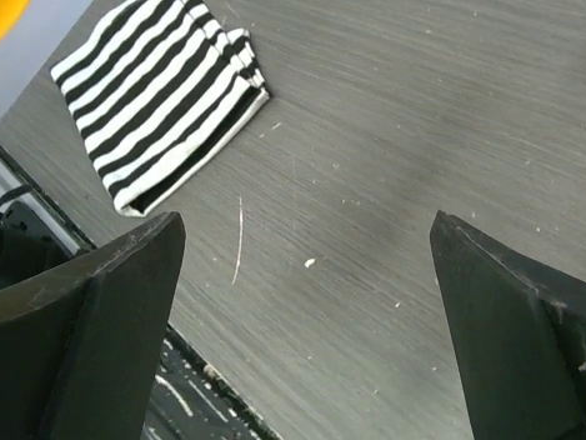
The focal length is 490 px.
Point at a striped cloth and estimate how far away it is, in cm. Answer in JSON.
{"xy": [160, 88], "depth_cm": 54.0}
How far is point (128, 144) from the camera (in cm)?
52.3
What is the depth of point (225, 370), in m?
0.390
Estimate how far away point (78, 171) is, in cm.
55.3
